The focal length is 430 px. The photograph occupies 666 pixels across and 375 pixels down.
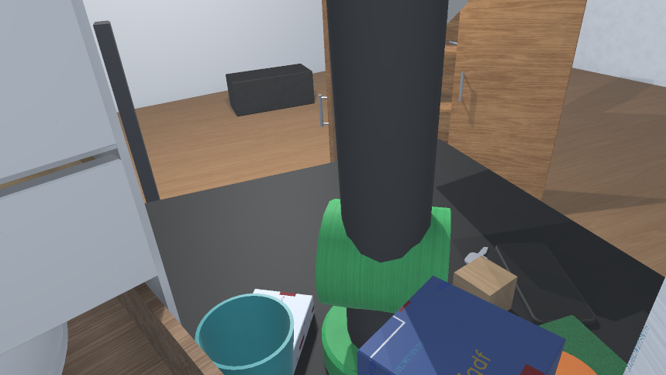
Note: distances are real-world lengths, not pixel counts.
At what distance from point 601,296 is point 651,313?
0.249 m

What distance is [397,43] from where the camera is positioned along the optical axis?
9.82 inches

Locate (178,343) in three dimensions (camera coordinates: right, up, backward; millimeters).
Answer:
(-95, -96, -265)

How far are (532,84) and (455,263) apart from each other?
1250mm

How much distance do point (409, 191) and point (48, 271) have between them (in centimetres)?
22.7

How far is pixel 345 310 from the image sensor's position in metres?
0.465

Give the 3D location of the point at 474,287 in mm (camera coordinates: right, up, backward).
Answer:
(154, -108, -470)

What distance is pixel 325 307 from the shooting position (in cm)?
51.8

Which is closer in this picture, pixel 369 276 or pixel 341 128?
pixel 341 128

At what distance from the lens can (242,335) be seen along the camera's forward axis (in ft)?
1.283

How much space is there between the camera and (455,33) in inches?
69.56

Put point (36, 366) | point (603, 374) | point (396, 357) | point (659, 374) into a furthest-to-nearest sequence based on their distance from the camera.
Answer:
1. point (603, 374)
2. point (36, 366)
3. point (659, 374)
4. point (396, 357)

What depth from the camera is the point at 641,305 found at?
0.498 m

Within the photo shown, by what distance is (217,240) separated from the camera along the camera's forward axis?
2.119 feet

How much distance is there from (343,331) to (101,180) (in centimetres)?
28.7

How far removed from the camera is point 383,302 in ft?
1.182

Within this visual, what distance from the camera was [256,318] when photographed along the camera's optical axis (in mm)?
387

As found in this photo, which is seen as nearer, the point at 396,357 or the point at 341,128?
the point at 396,357

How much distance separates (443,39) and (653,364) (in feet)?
0.837

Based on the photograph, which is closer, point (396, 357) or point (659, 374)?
point (396, 357)

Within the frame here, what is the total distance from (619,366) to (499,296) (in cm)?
11.8

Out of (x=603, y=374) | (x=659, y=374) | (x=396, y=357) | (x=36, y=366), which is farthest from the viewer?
(x=603, y=374)

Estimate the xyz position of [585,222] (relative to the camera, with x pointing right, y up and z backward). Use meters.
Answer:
(1.043, -0.144, -1.795)
